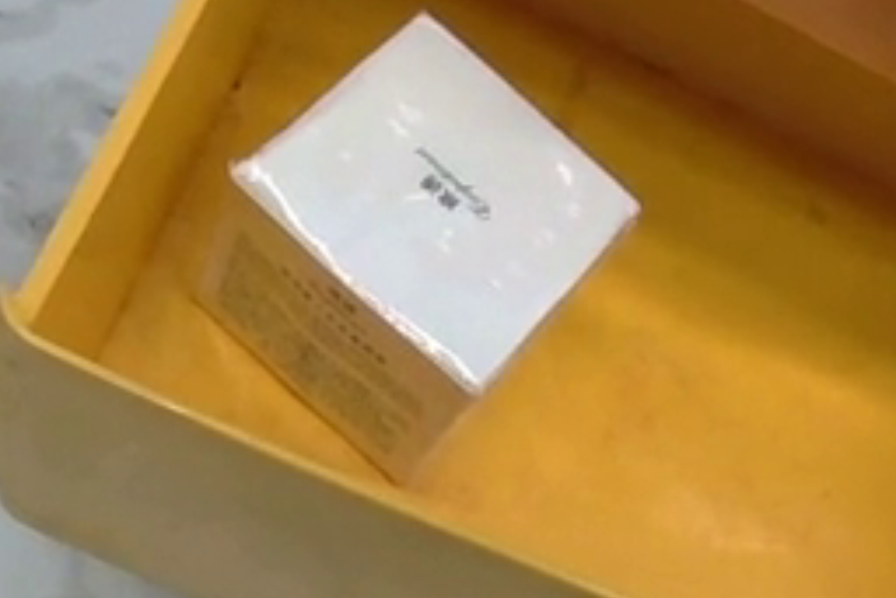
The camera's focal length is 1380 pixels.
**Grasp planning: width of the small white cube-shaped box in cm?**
Roughly 6.8 cm

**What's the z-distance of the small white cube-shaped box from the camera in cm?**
Roughly 24.0 cm

